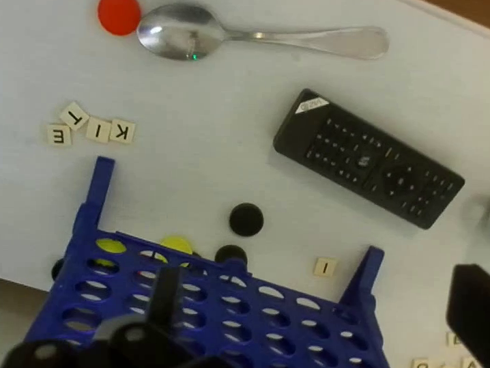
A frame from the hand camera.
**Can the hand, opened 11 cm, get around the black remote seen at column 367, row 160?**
Yes.

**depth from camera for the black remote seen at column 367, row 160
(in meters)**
0.415 m.

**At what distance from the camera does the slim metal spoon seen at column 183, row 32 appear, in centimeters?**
37.3 cm.

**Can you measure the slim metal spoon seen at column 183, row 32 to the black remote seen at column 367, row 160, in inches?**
7.1 in.

